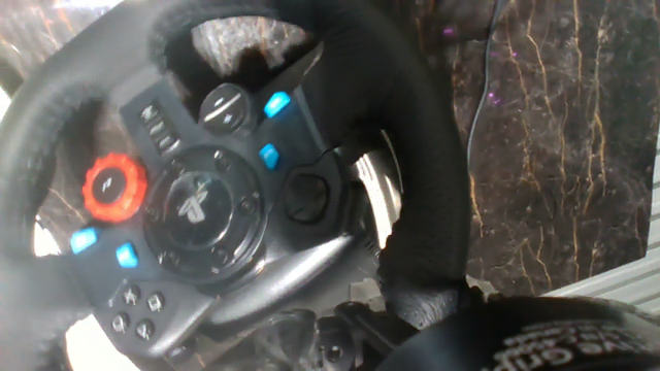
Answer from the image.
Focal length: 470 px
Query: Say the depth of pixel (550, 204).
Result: The depth is 499 mm.
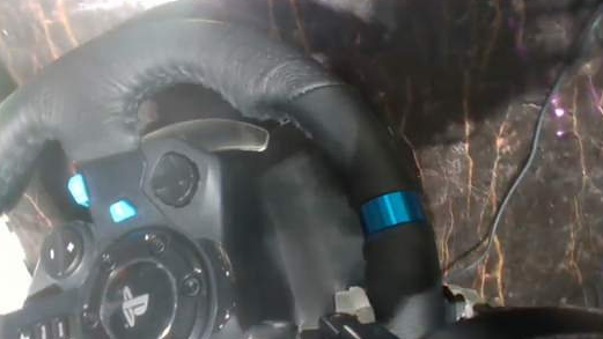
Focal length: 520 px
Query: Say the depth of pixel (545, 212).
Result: The depth is 429 mm.
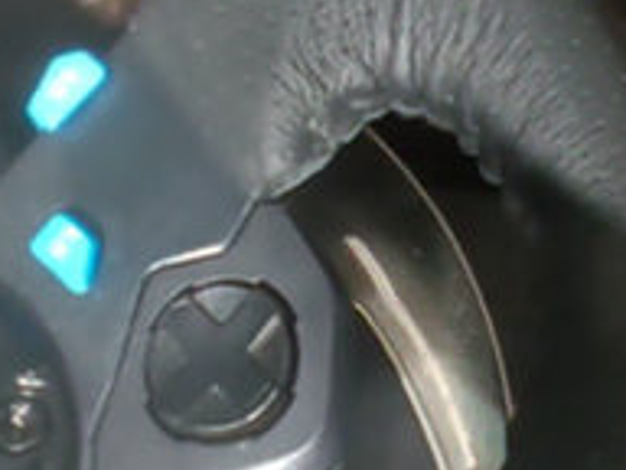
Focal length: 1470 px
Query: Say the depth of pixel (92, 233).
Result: The depth is 211 mm.
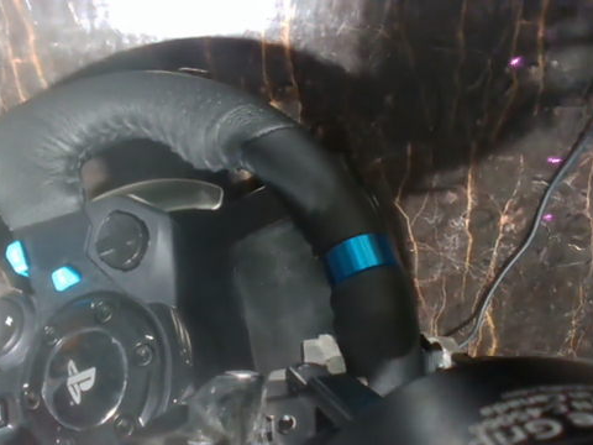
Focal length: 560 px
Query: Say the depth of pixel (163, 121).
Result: The depth is 248 mm.
